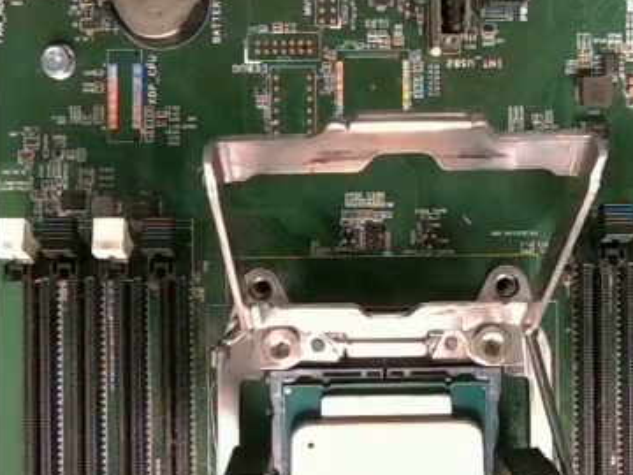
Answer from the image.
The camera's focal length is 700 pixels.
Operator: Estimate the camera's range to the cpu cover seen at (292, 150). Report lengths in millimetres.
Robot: Around 156 mm
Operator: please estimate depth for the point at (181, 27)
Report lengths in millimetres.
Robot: Around 154 mm
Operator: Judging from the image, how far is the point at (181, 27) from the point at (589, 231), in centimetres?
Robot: Around 10.3 cm
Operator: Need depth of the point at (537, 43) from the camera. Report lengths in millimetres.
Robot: Around 156 mm
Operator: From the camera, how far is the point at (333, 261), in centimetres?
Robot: Around 16.0 cm
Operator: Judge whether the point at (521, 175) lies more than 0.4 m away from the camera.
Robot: No
